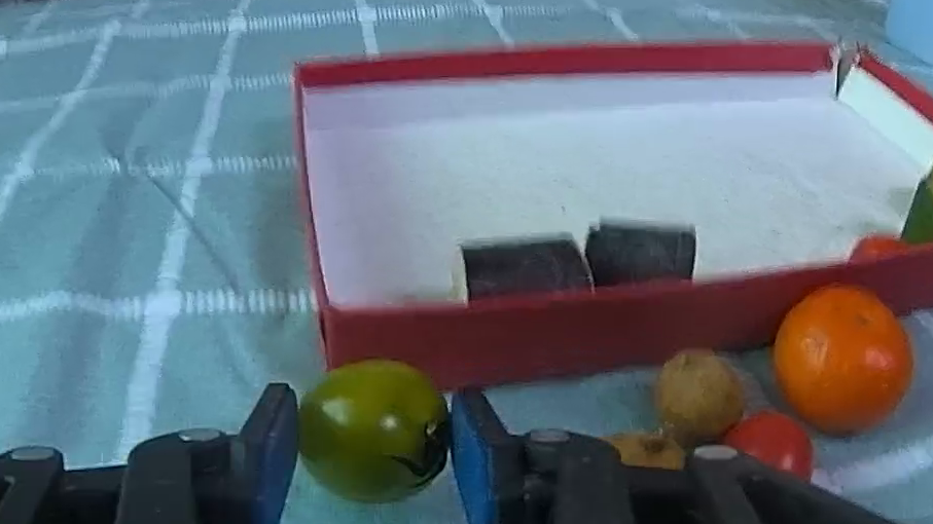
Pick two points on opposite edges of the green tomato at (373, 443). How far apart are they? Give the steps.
Actual span ≈ 2.8 cm
Edges: (373, 360), (373, 502)
Apparent span = 502 - 360 = 142 px
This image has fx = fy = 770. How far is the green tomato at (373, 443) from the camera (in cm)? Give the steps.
Depth = focal length * actual span / apparent span = 770 * 2.8 / 142 = 15.2 cm
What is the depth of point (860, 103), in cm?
36.5
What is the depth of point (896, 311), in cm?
21.9
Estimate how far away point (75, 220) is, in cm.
29.0
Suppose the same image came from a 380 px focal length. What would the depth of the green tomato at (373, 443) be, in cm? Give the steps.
Depth = focal length * actual span / apparent span = 380 * 2.8 / 142 = 7.5 cm
